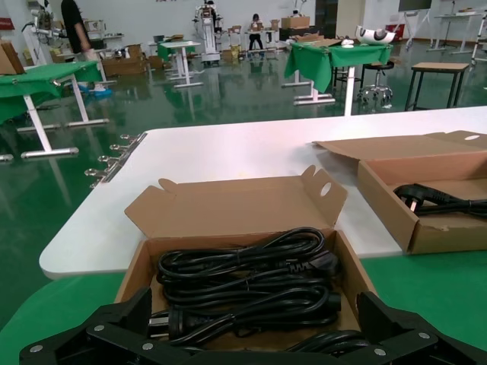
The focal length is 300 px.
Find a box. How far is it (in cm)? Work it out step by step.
Position in the image: (300, 22)
Edges: (281, 22), (310, 22)
Apparent size = 310 − 281 = 29 px
Physical size ≈ 43.4 cm
Depth = focal length × physical size ÷ apparent size = 300 × 43.4 ÷ 29 = 449.0 cm
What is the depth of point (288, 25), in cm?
439.3
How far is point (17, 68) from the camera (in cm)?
271.0
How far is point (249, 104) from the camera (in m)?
3.96
